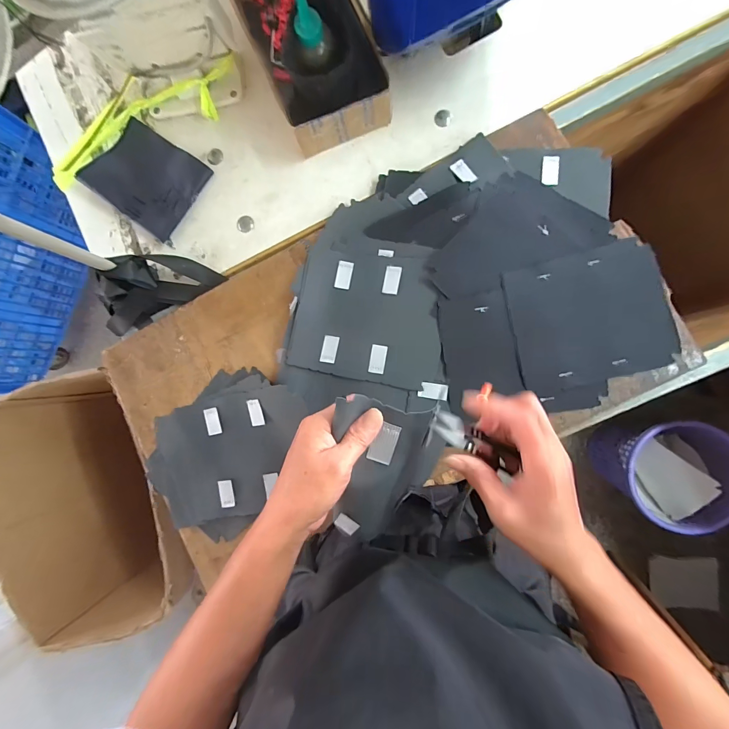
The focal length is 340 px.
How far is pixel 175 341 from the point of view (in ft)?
1.659

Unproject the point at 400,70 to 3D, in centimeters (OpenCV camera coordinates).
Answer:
(5.2, -42.5, 49.2)

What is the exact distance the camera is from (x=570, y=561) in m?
0.229

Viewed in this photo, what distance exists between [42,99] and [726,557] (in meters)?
2.063

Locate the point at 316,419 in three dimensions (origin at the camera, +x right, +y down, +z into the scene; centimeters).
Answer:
(-3.6, 4.1, 25.4)

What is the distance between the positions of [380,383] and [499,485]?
23.5 cm

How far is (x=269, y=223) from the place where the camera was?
50.6 cm

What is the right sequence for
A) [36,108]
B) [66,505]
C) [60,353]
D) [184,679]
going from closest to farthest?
[184,679] → [36,108] → [66,505] → [60,353]

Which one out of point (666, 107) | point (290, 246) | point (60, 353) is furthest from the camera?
point (60, 353)

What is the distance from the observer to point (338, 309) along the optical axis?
46.0 cm

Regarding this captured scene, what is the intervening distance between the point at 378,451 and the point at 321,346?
221 mm

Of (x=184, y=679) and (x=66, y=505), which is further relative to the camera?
(x=66, y=505)

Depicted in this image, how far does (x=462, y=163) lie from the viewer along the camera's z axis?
1.507ft

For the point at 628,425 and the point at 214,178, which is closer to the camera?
the point at 214,178

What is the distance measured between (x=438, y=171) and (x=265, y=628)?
0.531m

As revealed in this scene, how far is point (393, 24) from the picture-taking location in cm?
38.8

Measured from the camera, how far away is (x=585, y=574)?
0.230 meters

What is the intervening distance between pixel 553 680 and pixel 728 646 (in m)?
1.598

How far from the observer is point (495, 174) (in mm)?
453

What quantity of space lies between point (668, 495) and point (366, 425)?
3.609 feet

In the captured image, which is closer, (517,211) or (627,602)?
(627,602)

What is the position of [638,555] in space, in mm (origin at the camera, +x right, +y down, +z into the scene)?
(970, 676, 1203)

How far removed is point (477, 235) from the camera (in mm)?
431
